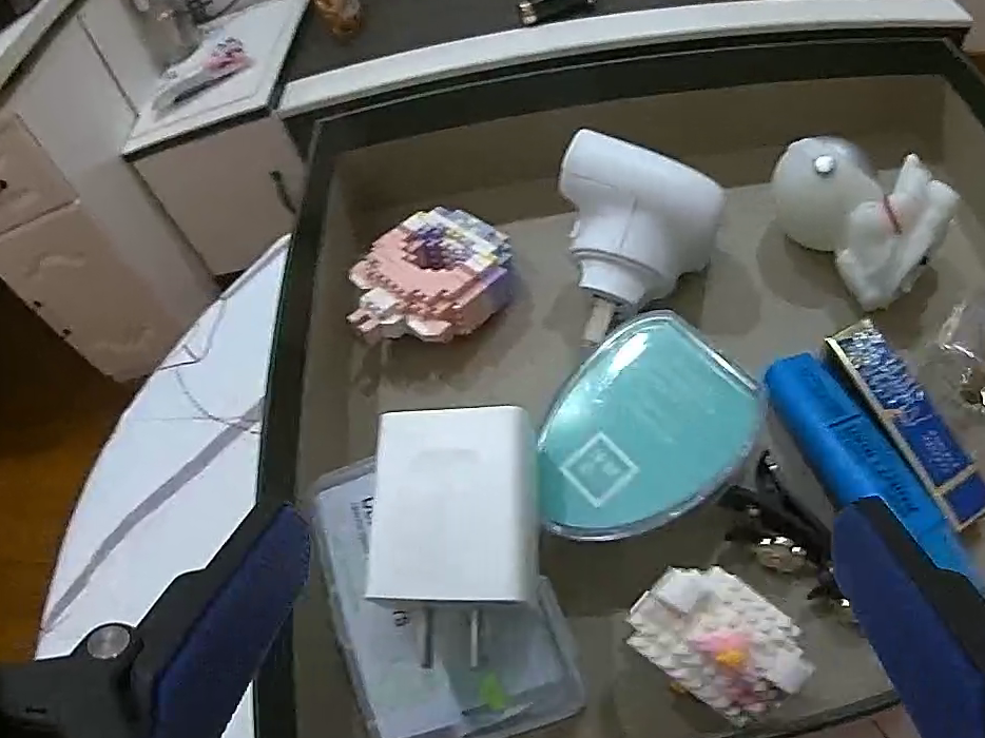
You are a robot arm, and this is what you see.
Question: To back away from the block cat, should the gripper move toward the right or left side of the image?
1. right 2. left
Answer: 2

Question: To move the block cat off the picture by the shortest route, should it be slid right or left?
1. right 2. left
Answer: 1

Question: To keep a napkin apart from the white round figurine, which side of the photo, right or left, should it be placed on?
1. right 2. left
Answer: 2

Question: Of the two sideways gaps around the teal case at <650, 437>, is the gap to the left border the larger one?
1. no 2. yes
Answer: 2

